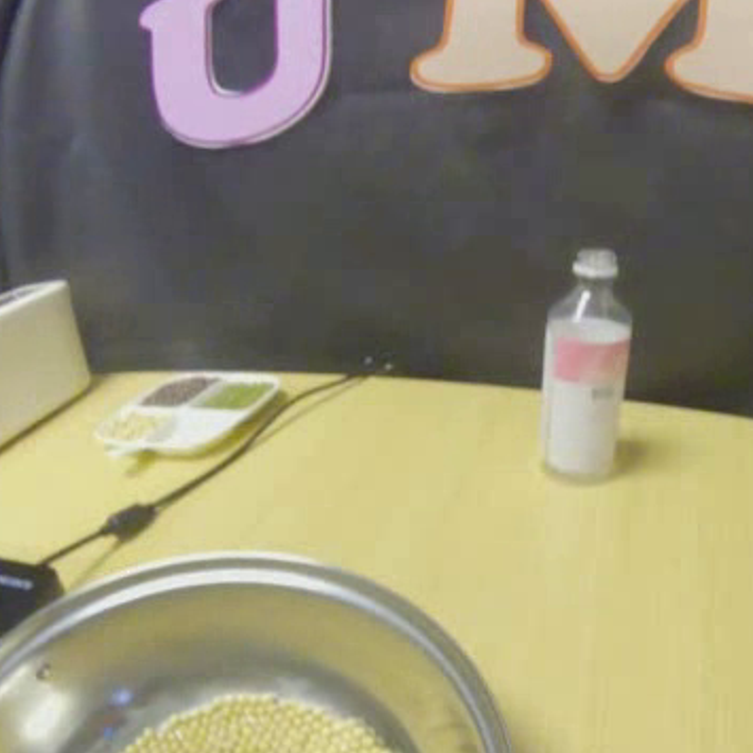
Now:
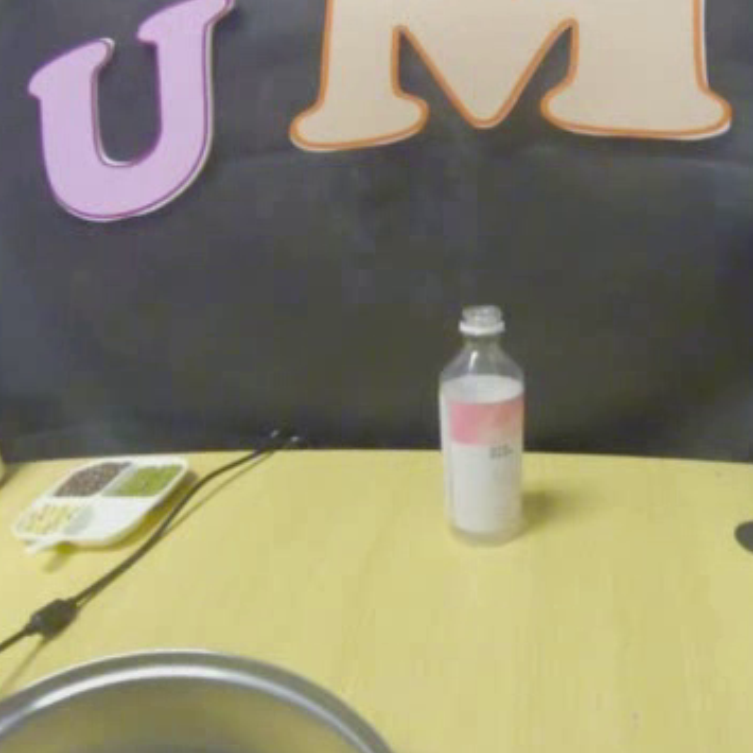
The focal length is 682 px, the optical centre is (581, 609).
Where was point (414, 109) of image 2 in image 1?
[538, 58]
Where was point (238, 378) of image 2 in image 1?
[339, 307]
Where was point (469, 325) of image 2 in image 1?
[583, 266]
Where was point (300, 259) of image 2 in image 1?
[412, 194]
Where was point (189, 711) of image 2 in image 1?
[266, 620]
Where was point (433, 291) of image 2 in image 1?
[544, 235]
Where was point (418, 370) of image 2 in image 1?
[522, 310]
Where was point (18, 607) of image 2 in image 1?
[94, 509]
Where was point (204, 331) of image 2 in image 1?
[308, 259]
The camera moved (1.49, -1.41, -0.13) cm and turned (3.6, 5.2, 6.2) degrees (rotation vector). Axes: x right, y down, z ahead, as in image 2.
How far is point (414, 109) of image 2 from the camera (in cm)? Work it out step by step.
Match in image 1: (538, 58)
Lens distortion: too large to triangulate
Depth ≈ 41.9 cm
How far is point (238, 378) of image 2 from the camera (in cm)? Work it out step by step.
Match in image 1: (339, 307)
Lens distortion: too large to triangulate
Depth ≈ 62.0 cm
